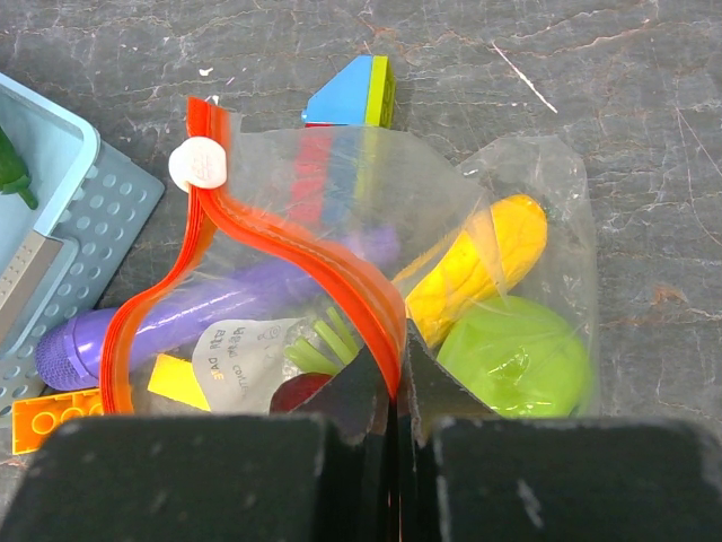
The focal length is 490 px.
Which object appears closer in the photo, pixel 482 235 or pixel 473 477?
pixel 473 477

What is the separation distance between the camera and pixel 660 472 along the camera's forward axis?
3.0 cm

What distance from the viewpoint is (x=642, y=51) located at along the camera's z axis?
0.304 metres

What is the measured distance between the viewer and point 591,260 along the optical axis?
287 millimetres

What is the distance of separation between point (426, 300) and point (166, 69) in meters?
0.277

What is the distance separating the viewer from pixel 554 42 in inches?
12.50

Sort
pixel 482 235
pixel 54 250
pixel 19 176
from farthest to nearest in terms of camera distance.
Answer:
1. pixel 19 176
2. pixel 54 250
3. pixel 482 235

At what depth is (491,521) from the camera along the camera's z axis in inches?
1.15

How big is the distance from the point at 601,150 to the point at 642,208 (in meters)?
0.044

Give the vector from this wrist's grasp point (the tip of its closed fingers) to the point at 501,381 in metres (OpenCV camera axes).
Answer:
(0.057, 0.036, 0.081)

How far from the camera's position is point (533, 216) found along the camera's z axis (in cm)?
26.2

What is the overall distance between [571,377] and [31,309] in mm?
310

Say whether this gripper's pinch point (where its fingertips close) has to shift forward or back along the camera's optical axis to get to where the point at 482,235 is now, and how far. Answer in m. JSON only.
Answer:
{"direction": "forward", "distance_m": 0.111}

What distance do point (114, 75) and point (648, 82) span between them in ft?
1.264

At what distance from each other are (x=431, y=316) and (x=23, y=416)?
262 mm

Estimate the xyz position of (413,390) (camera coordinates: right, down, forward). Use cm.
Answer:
(1.0, 2.2, 9.0)

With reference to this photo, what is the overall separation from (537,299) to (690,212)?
0.113 meters

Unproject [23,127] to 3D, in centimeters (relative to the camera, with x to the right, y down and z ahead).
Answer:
(-25.7, -11.0, 39.2)

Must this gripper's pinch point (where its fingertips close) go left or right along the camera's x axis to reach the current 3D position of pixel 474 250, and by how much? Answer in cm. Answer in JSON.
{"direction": "right", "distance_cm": 5.0}

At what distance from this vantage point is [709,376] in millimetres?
263

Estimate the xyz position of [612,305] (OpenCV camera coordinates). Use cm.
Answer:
(15.1, 2.1, 28.1)

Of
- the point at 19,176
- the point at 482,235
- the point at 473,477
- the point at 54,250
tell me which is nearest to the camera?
the point at 473,477

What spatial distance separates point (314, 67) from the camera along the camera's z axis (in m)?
0.353

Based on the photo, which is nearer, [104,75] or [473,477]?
[473,477]

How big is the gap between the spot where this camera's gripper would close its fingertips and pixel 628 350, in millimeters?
197

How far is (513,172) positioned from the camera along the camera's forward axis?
30.2cm

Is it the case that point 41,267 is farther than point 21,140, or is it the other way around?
point 21,140
